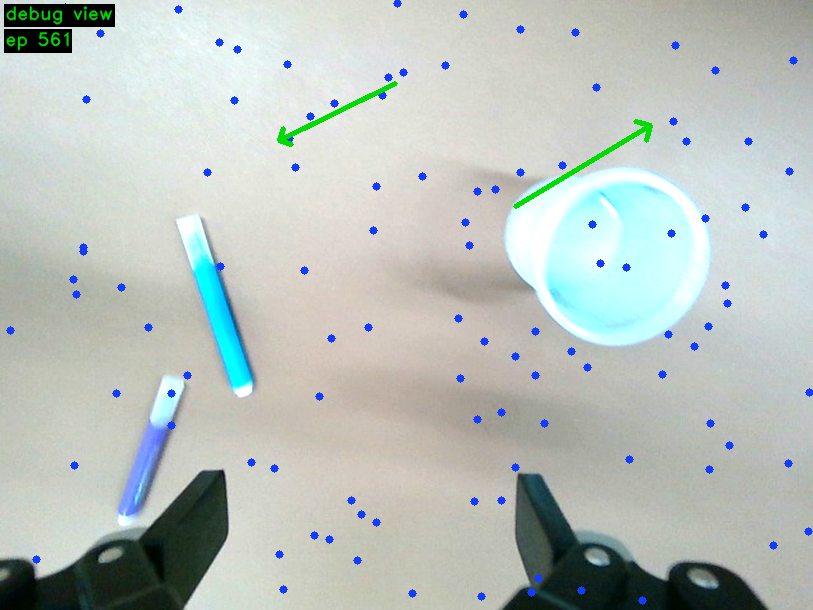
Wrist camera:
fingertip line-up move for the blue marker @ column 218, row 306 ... Left by 12.4 centimetres and up by 3.8 centimetres
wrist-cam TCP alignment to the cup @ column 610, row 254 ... Right by 15.5 centimetres and up by 7.5 centimetres
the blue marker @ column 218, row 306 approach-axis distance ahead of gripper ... 19.3 centimetres
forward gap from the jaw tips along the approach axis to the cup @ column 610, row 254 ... 19.1 centimetres
